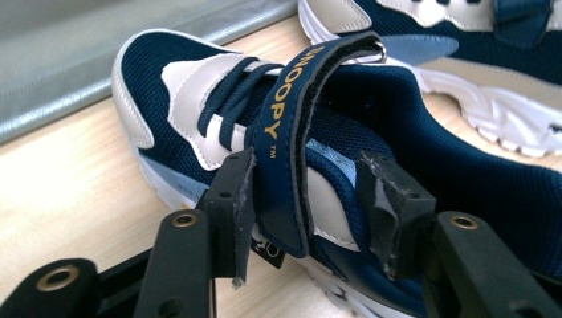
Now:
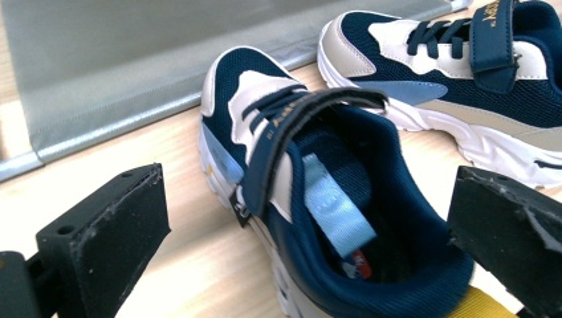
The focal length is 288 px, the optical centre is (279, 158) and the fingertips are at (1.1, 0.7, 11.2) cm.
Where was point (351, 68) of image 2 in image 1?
[341, 20]
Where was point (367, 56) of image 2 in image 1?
[361, 4]
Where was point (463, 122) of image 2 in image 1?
[471, 84]
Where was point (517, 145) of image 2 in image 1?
[533, 108]
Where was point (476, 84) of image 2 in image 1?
[495, 36]
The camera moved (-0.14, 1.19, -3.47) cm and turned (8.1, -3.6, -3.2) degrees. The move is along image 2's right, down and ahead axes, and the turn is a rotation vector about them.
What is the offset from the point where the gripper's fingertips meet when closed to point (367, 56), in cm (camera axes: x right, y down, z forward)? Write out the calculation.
Match in image 1: (361, 4)
Lens distortion: small
With the camera's turn undone = (361, 4) rotated by (-8.1, 3.6, 3.2) degrees = (382, 55)
Shift in x = 382 - 367 = 15 px
Pixels from centre = 382 - 279 = 103 px
Depth = (focal length * move right - pixels from centre * move ahead) / shift = (288 * (-0.14) - 103 * (-3.47)) / 15 = (-40.32 - (-357.41)) / 15 = 317.09 / 15 = 21.1 cm
Right of the camera = (x - centre x) * depth / focal length = (367 - 279) * 21.1 / 288 = 6.4 cm
Down from the camera = (y - centre y) * depth / focal length = (56 - 158) * 21.1 / 288 = -7.5 cm
From the fingertips = (right, down, depth) - fingertips = (6.4, -7.5, 21.1) - (1.1, 0.7, 11.2) = (5.3, -8.2, 9.9) cm
Between the fingers? no
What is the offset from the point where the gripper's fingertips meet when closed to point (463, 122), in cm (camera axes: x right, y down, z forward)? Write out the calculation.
Match in image 1: (471, 84)
Lens distortion: small
With the camera's turn undone = (471, 84) rotated by (-8.1, 3.6, 3.2) degrees = (496, 135)
Shift in x = 496 - 463 = 33 px
Pixels from centre = 496 - 279 = 217 px
Depth = (focal length * move right - pixels from centre * move ahead) / shift = (288 * (-0.14) - 217 * (-3.47)) / 33 = (-40.32 - (-752.99)) / 33 = 712.67 / 33 = 21.6 cm
Right of the camera = (x - centre x) * depth / focal length = (463 - 279) * 21.6 / 288 = 13.8 cm
Down from the camera = (y - centre y) * depth / focal length = (122 - 158) * 21.6 / 288 = -2.7 cm
From the fingertips = (right, down, depth) - fingertips = (13.8, -2.7, 21.6) - (1.1, 0.7, 11.2) = (12.7, -3.4, 10.4) cm
Between the fingers? no
